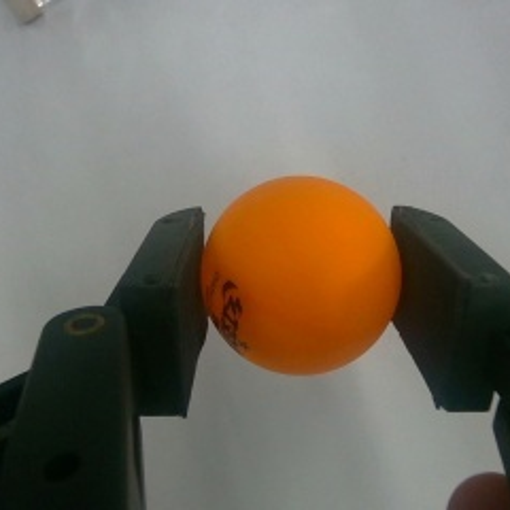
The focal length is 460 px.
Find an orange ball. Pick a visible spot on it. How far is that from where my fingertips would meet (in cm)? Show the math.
Where the fingertips would meet: pixel (301, 281), depth ≈ 11.2 cm
Orange ball: pixel (300, 260), depth ≈ 7.9 cm
Forward = object depth − fingertip depth = 7.9 − 11.2 = -3.3 cm
Right of the fingertips ≈ -0.3 cm
Down from the fingertips ≈ -0.6 cm
Total distance = √(forward² + right² + down²) = √((-3.3)² + (-0.3)² + (-0.6)²) = 3.4 cm
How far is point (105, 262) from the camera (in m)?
0.180
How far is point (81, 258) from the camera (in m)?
0.180
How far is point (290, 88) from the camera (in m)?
0.180
